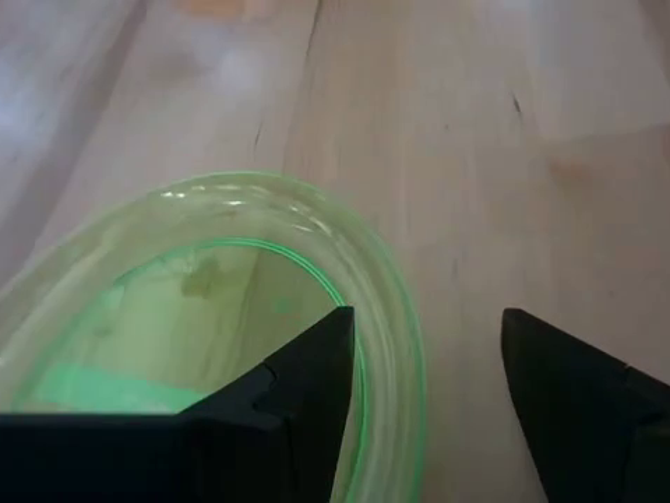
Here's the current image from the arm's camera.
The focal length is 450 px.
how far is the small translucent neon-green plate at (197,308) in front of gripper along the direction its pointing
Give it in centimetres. Something like 3.0 cm.
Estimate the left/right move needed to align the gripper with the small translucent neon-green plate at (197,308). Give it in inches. I'd say 2.8 in to the left.
